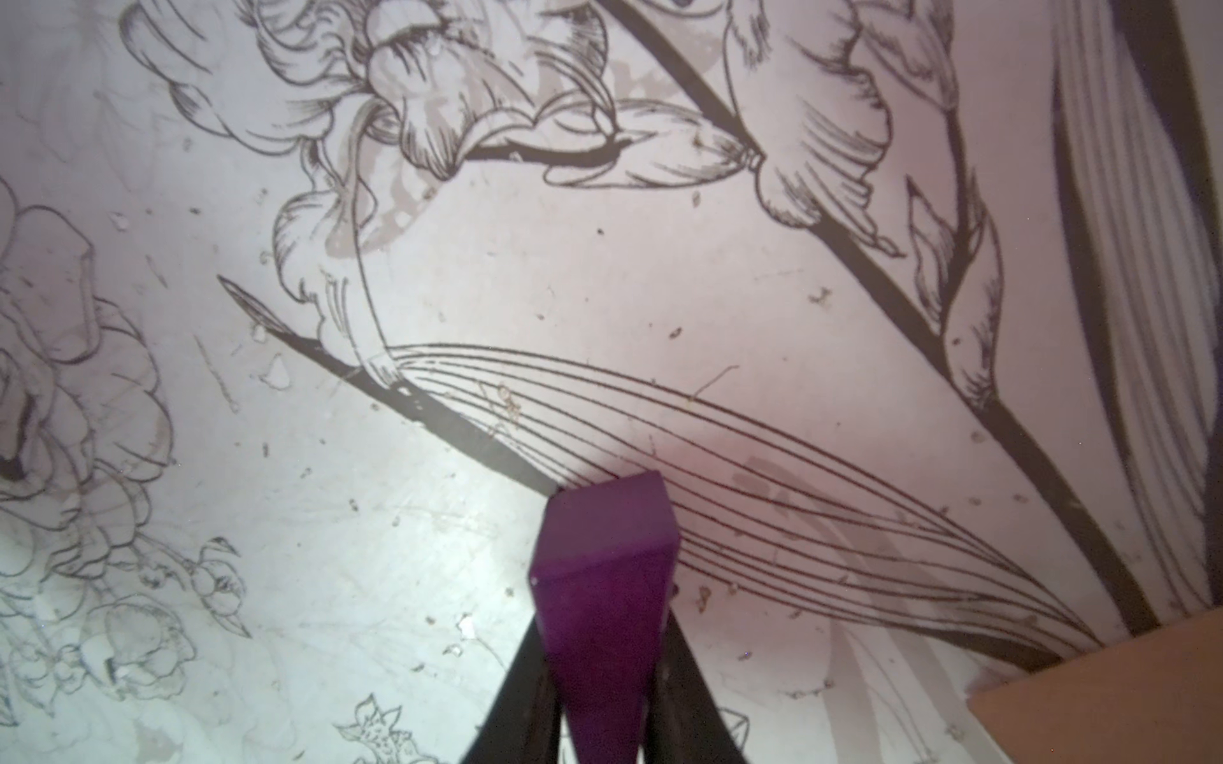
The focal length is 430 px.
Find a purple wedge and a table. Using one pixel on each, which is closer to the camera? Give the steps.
Purple wedge: pixel (604, 570), depth ≈ 6.9 cm
Table: pixel (463, 331), depth ≈ 9.6 cm
Compare the depths: 6.9 < 9.6
Closer: purple wedge
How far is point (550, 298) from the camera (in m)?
0.09
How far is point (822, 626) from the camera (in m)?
0.10
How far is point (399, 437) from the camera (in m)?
0.10
